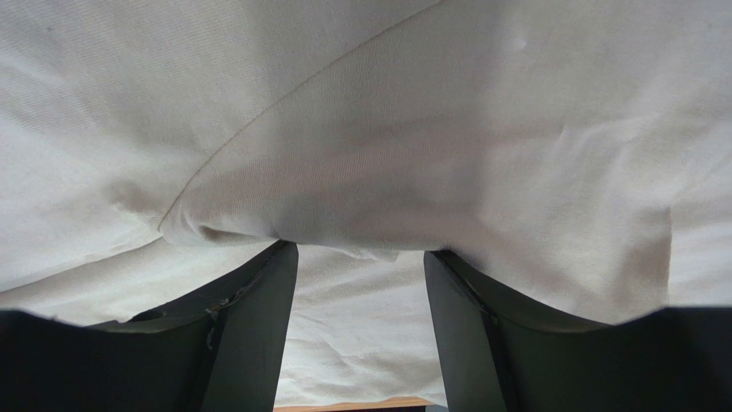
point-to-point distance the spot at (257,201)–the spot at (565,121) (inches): 4.3
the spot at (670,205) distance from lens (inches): 5.7
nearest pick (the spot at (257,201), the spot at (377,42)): spot at (377,42)
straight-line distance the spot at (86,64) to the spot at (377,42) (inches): 3.2
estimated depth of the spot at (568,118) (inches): 4.6
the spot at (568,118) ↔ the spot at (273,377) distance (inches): 4.9
